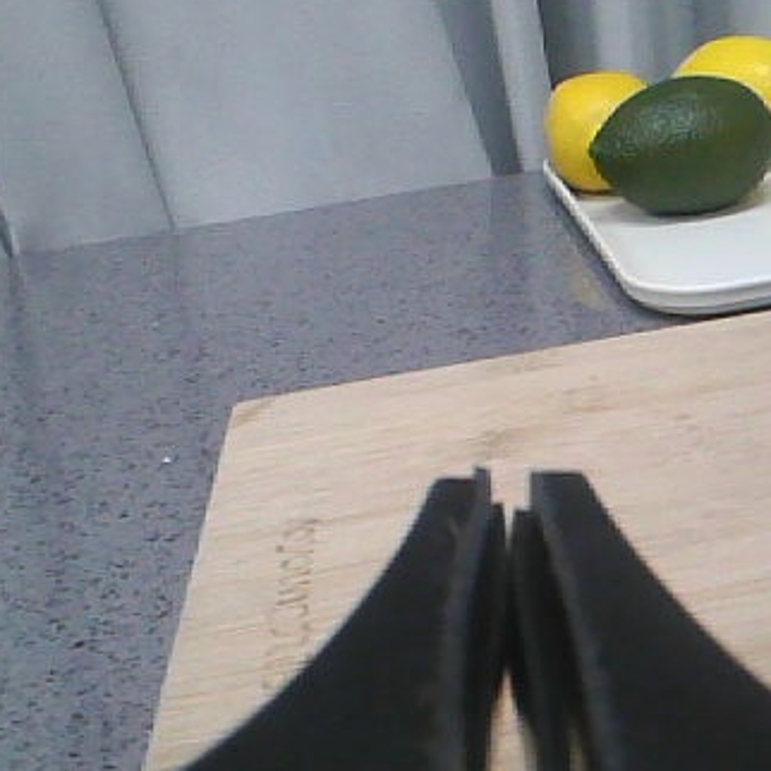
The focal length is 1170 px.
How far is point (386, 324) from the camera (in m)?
0.484
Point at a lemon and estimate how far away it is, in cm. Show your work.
Location: (583, 101)
Edges: (565, 184), (603, 73)
Size in the image = √((603 − 565)² + (184 − 73)²) = 117 px
Real size ≈ 6.0 cm
Depth = focal length × real size / size in the image = 1170 × 6.0 / 117 = 60.0 cm
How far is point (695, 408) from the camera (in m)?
0.336
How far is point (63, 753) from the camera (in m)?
0.256
